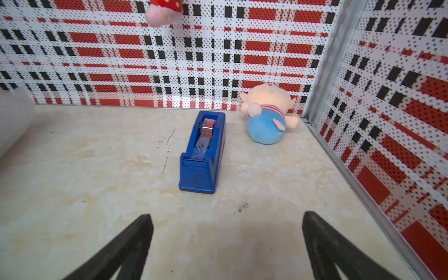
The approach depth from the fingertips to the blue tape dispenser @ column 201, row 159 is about 0.133 metres.
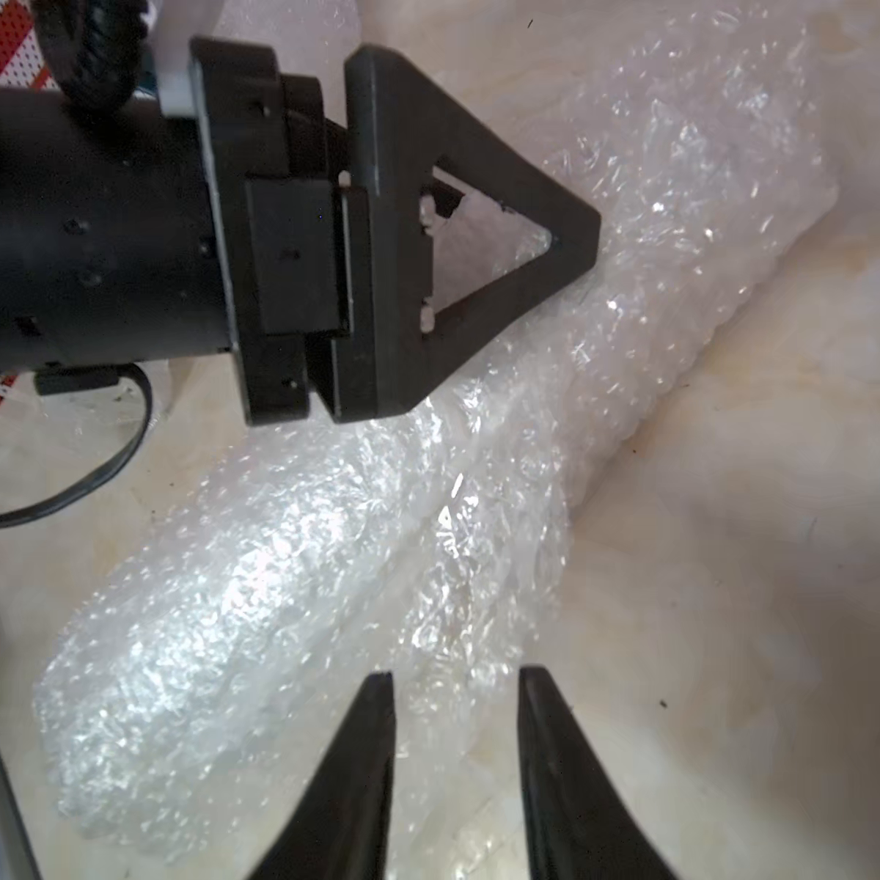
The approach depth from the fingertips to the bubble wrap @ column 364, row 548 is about 0.054 metres.
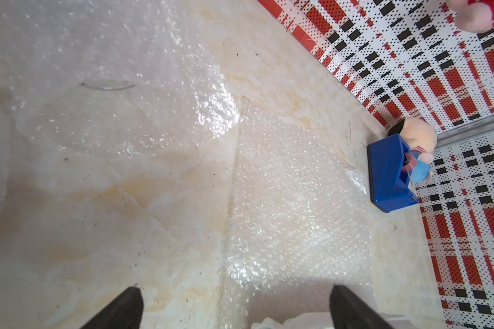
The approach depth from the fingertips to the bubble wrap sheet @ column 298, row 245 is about 0.145 metres.
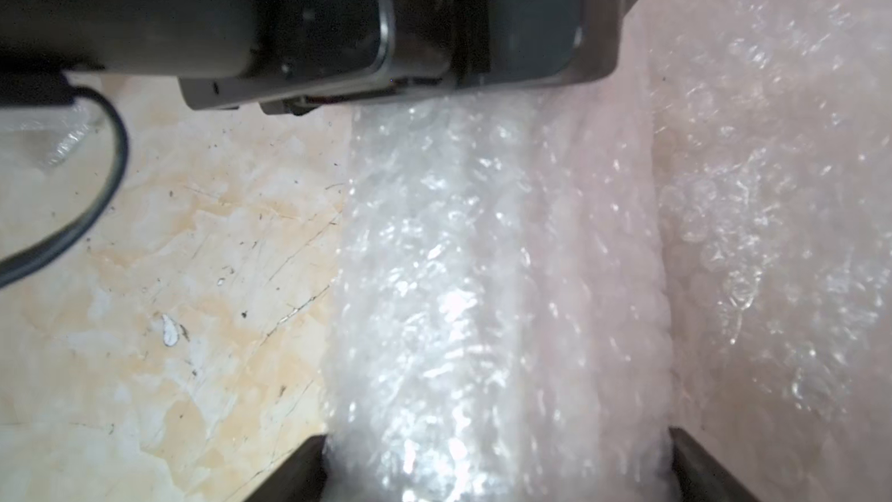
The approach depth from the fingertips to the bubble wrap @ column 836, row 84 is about 0.104 metres.
